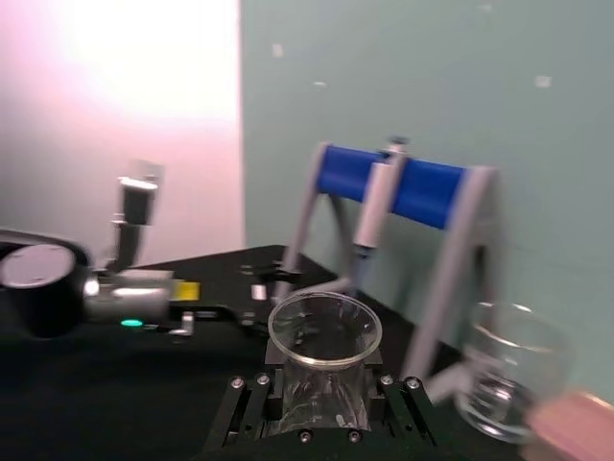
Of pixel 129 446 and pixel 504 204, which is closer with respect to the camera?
pixel 129 446

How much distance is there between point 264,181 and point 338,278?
1.225ft

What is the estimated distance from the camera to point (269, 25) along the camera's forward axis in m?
0.869

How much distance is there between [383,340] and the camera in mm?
559

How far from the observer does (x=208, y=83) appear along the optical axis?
0.999m

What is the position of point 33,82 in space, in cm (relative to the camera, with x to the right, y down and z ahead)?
(-60.0, -32.8, 82.7)

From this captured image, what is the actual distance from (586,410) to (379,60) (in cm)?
52.3

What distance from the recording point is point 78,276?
0.360m

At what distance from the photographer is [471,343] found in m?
0.403

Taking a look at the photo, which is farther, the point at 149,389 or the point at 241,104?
the point at 241,104

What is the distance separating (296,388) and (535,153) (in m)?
0.398

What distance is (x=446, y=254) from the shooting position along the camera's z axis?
1.277 feet

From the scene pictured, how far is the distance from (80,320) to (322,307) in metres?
0.311

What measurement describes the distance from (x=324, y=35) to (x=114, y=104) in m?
0.547

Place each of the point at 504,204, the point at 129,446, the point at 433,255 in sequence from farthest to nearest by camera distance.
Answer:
the point at 433,255, the point at 504,204, the point at 129,446

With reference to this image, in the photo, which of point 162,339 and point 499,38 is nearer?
point 499,38

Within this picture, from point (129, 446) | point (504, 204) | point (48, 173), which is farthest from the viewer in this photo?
point (48, 173)

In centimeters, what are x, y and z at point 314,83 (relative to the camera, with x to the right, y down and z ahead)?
(1.9, -29.3, 74.9)

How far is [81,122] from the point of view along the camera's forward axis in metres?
0.893

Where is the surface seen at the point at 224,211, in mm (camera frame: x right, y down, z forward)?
(-240, -57, 1138)

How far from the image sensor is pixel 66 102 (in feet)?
2.844

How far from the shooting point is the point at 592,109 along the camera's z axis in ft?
1.191

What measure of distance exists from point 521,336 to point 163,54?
95.9 cm
